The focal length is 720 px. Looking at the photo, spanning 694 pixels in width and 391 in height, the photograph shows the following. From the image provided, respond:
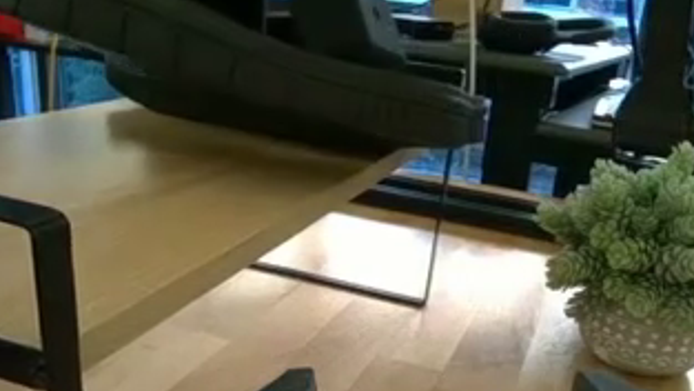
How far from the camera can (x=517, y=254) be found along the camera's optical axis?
0.673 meters

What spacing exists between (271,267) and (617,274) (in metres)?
0.282

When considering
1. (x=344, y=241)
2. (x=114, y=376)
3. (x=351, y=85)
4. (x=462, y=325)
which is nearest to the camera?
(x=351, y=85)

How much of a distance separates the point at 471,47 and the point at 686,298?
669mm

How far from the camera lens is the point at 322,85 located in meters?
0.312

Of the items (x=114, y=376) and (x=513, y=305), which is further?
(x=513, y=305)

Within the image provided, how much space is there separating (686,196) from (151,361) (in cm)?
34.3

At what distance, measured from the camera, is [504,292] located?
58.8cm

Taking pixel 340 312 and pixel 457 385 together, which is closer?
pixel 457 385

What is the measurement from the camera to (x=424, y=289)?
22.75 inches

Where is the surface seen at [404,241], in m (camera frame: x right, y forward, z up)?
(0.055, 0.685, -0.044)

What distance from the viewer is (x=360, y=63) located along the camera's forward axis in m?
0.324

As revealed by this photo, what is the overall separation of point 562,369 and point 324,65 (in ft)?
0.904

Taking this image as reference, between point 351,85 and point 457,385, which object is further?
point 457,385

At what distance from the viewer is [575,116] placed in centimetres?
117.2

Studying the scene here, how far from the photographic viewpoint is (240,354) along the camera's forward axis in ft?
1.502

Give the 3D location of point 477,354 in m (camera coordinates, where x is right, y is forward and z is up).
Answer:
(0.089, 0.478, -0.108)

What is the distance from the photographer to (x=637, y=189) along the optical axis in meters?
0.444

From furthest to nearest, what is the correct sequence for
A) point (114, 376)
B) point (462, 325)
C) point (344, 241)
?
1. point (344, 241)
2. point (462, 325)
3. point (114, 376)

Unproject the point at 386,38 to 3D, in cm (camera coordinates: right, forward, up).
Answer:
(1.9, 34.1, 7.1)

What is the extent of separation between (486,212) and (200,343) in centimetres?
38.7

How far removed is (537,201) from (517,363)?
0.371 metres

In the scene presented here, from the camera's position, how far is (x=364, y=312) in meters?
0.532
